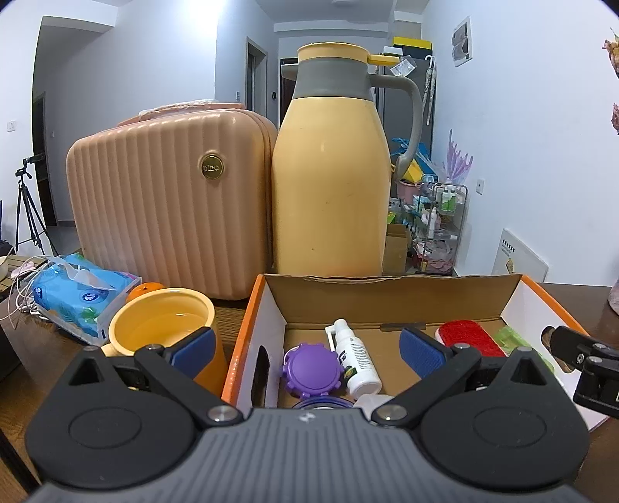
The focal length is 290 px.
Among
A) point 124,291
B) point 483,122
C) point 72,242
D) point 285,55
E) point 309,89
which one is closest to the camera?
point 309,89

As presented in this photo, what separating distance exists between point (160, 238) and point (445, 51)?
8.832ft

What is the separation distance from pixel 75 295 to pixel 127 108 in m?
3.020

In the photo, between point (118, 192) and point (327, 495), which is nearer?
point (327, 495)

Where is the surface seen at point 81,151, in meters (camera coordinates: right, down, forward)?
(-0.308, -0.145, 0.281)

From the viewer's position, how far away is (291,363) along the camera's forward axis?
238 mm

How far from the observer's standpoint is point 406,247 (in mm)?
1989

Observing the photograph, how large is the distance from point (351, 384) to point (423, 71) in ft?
9.750

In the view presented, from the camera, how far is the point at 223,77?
2277mm

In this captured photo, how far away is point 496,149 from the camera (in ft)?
4.116

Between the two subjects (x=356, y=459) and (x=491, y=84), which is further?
(x=491, y=84)

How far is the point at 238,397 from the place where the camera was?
0.166 meters

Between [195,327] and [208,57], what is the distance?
267.7 cm

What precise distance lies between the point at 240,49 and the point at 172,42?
0.799 m

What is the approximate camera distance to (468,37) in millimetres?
1291

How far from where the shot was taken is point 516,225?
109.9 centimetres

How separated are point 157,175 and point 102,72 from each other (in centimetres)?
340.1

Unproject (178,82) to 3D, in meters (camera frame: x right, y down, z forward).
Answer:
(-1.201, -1.628, 2.133)

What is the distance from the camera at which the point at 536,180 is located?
91.2cm

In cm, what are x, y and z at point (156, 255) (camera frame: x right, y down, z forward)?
(-19.5, -0.4, 33.7)

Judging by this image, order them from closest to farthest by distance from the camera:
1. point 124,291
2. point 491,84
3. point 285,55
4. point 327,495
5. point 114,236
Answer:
point 327,495, point 124,291, point 114,236, point 491,84, point 285,55

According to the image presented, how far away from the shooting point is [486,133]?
1361 millimetres

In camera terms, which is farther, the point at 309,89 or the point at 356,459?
the point at 309,89
